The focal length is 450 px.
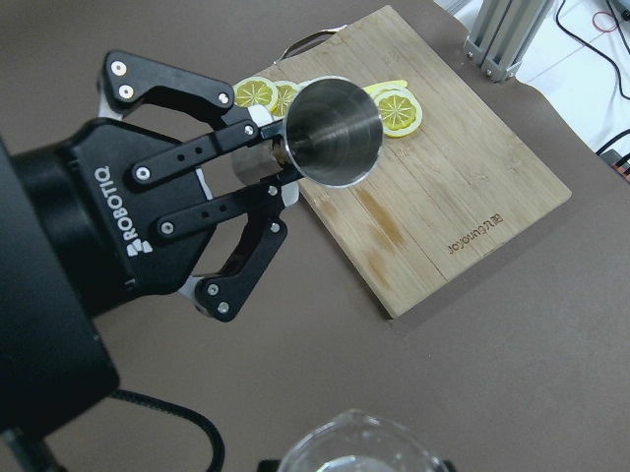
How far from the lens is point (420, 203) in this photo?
482 millimetres

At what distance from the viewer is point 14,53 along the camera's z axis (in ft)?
1.910

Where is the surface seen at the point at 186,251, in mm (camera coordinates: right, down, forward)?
(-60, 8, 211)

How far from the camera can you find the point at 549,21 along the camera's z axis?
2.417 feet

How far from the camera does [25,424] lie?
0.133 m

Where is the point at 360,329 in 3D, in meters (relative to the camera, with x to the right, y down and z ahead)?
(0.044, 0.094, 0.450)

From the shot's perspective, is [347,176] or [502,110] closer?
[347,176]

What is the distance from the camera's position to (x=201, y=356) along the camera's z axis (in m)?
0.441

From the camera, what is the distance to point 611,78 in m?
0.692

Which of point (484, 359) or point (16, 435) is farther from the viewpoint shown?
point (484, 359)

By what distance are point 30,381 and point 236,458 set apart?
1.046 feet

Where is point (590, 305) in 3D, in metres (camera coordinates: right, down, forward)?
(0.277, 0.072, 0.459)

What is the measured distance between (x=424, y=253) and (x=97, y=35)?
0.500m

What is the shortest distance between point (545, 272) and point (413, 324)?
0.151 metres

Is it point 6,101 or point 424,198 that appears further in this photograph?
point 6,101

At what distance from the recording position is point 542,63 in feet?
2.309

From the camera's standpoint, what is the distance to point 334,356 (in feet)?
1.446

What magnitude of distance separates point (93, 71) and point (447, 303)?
1.666 ft

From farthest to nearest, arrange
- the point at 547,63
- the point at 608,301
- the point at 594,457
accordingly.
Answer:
the point at 547,63, the point at 608,301, the point at 594,457

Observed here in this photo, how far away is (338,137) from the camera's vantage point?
0.747ft

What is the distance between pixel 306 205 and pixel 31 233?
0.378 meters

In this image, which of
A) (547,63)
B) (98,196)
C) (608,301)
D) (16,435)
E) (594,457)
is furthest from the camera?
(547,63)

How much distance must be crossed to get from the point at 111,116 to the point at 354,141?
11.0 centimetres
